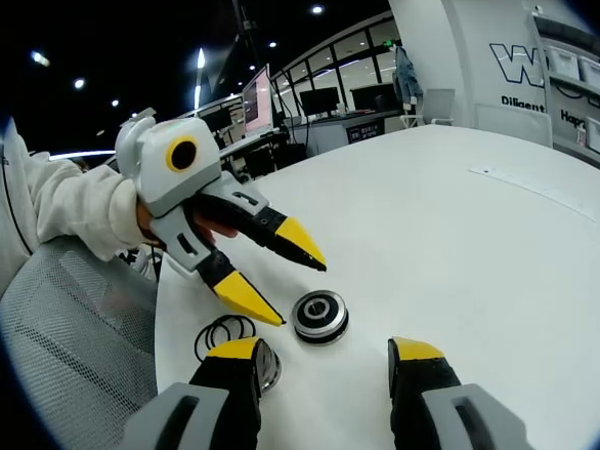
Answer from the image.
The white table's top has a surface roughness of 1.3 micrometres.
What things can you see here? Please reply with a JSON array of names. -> ["white table", "hand-held gripper with yellow tips", "round metal-and-black part", "thin black rings", "mesh chair", "monitors", "wall lettering", "ceiling lights"]
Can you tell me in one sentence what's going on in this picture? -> A person in a white sleeve holds a yellow-tipped gripper over a white table with a round metal-and-black part and some thin black rings, while another gripper's jaws show at the bottom and an office fills the background.
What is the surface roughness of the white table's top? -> The white table's top has a surface roughness of 1.3 micrometres.
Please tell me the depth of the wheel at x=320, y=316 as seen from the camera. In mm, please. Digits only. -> 141
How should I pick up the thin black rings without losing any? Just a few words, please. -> Pinch them gently together.
